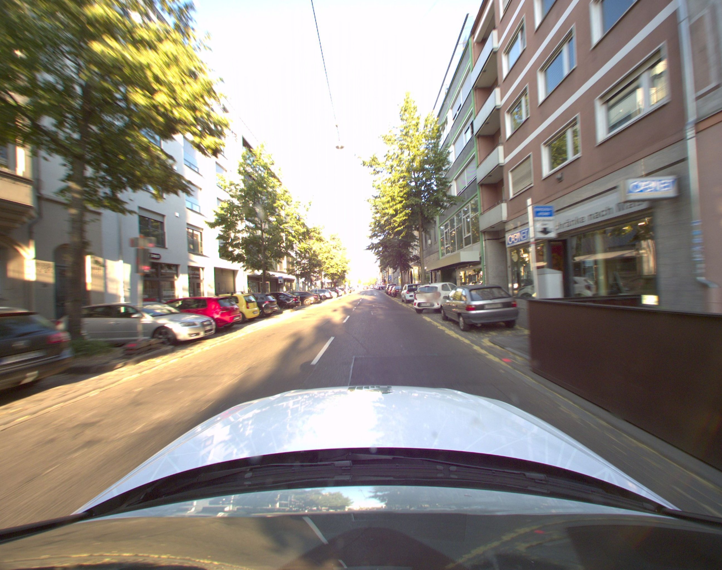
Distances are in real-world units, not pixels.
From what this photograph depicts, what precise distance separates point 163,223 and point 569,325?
20179 mm

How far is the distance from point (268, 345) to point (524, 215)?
37.9 ft

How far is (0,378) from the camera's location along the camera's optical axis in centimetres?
401

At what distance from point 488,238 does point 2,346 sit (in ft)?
57.6

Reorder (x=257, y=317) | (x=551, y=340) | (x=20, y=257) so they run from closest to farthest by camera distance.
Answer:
1. (x=551, y=340)
2. (x=20, y=257)
3. (x=257, y=317)

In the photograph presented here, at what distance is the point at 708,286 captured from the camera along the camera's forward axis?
5.50m

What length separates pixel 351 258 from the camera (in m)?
49.8

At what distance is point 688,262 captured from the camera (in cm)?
586

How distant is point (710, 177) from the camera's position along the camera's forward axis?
17.8ft

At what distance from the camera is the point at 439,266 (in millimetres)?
21225

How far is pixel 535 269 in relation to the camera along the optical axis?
1261 cm

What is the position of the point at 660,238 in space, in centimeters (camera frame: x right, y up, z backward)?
(697, 104, -639)

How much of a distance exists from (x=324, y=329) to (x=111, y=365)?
5.70 metres

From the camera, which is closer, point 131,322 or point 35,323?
point 35,323

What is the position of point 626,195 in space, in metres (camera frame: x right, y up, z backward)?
(5.83, 1.93, -6.05)

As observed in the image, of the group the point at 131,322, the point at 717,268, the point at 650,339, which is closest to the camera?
the point at 650,339

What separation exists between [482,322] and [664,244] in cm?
444

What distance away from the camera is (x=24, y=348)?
14.1 ft

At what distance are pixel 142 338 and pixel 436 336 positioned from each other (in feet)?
28.4

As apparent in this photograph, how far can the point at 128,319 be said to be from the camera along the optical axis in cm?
806

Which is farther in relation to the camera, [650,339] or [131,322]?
[131,322]

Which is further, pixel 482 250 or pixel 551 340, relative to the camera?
pixel 482 250

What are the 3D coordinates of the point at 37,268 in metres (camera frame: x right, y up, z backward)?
(-12.15, 0.55, -10.00)
